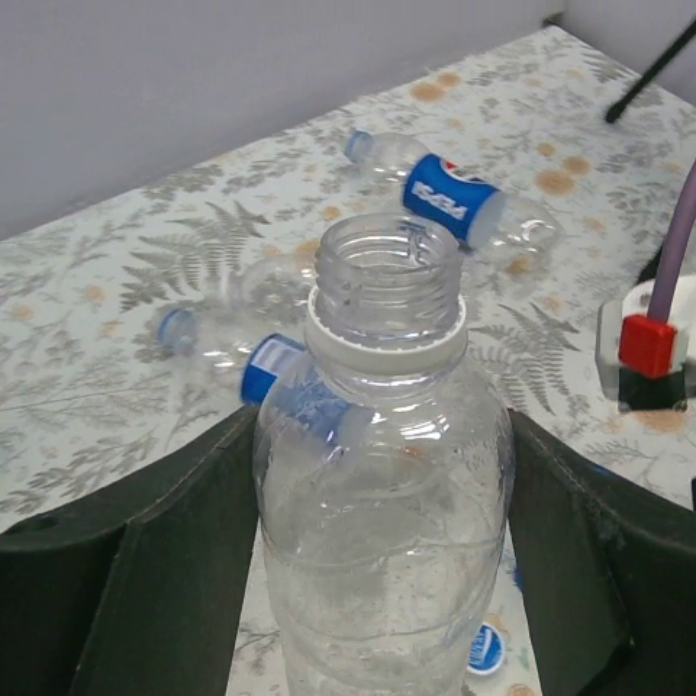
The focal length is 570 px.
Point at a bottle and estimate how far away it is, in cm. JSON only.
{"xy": [383, 474], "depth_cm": 11.0}
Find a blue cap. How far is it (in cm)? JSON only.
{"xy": [486, 651], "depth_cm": 32.7}
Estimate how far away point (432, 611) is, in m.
0.127
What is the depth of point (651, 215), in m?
0.563
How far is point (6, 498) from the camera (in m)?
0.383
